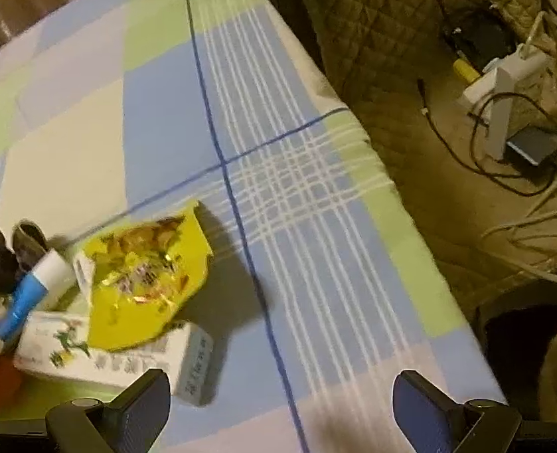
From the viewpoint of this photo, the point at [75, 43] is 21 inches away.
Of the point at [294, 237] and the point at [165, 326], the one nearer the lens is the point at [165, 326].
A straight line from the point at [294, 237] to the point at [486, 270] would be 14 inches long.
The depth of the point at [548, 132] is 23 inches.
